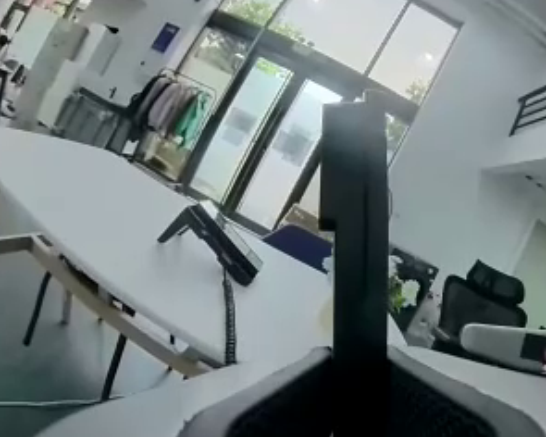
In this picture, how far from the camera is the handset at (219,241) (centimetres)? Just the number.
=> 56.1
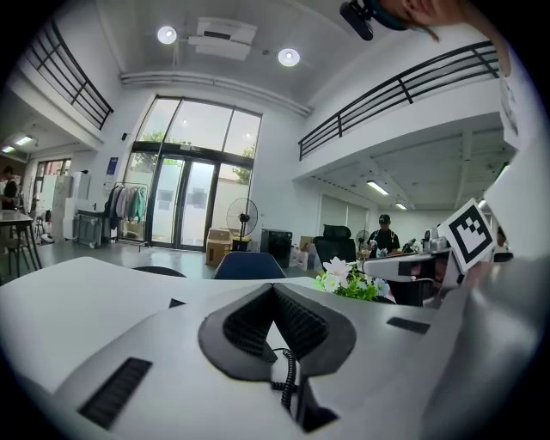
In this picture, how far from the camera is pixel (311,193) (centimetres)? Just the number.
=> 388.3
